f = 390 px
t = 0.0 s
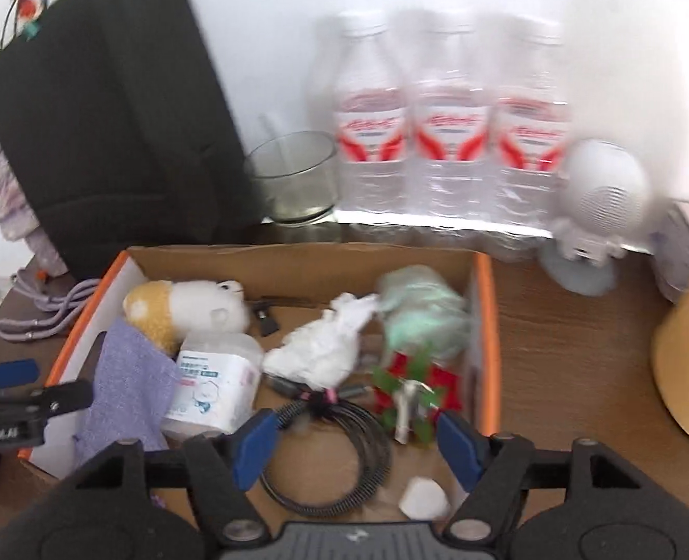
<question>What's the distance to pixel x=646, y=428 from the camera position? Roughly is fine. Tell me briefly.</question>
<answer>The z-distance from the camera to pixel x=646, y=428 is 215 mm.</answer>
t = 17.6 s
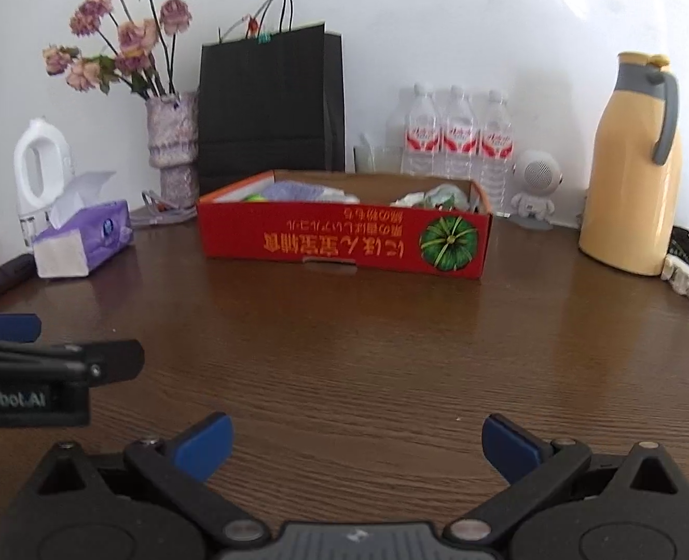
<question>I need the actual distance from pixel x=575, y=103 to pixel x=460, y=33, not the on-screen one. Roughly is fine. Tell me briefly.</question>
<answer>Straight-line distance, pixel x=575, y=103 to pixel x=460, y=33: 233 mm.</answer>
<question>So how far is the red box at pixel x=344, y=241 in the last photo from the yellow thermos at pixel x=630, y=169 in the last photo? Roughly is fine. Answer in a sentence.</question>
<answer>Measured in 3D, the distance from the red box at pixel x=344, y=241 in the last photo to the yellow thermos at pixel x=630, y=169 in the last photo is 381 mm.</answer>
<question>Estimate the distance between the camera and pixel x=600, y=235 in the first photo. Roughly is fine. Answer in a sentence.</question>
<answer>Relative to the camera, pixel x=600, y=235 in the first photo sits at a depth of 284 mm.</answer>
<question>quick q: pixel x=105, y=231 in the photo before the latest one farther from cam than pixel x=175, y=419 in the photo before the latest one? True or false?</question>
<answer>True.</answer>
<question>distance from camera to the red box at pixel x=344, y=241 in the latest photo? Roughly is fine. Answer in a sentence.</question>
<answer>From where the picture was taken, the red box at pixel x=344, y=241 in the latest photo is about 399 mm away.</answer>
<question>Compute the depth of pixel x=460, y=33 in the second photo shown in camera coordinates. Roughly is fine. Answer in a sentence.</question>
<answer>The range from the camera to pixel x=460, y=33 in the second photo shown is 556 mm.</answer>
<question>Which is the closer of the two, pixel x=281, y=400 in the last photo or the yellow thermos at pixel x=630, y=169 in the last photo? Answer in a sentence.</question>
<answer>In the depth comparison of pixel x=281, y=400 in the last photo and the yellow thermos at pixel x=630, y=169 in the last photo, the closer one is pixel x=281, y=400 in the last photo.</answer>
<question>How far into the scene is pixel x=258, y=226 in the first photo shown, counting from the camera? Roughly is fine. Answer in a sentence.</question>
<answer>Pixel x=258, y=226 in the first photo shown has a depth from the camera of 426 mm.</answer>
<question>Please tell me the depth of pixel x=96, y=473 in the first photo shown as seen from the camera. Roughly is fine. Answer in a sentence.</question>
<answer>The photo places pixel x=96, y=473 in the first photo shown at a depth of 66 mm.</answer>
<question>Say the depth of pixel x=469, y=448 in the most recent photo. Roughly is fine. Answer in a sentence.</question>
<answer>Measured from the camera, pixel x=469, y=448 in the most recent photo is 184 mm away.</answer>
